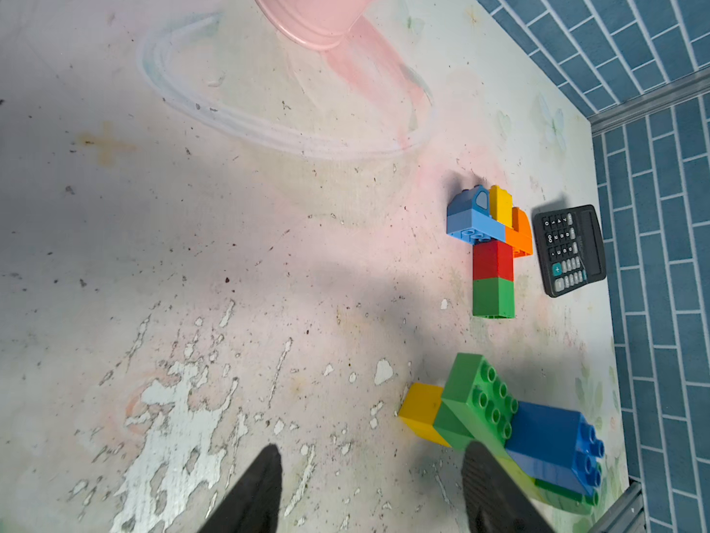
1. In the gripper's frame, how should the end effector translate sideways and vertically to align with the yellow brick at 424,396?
4.4 centimetres to the right / 13.1 centimetres down
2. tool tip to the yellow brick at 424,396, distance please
19.4 centimetres
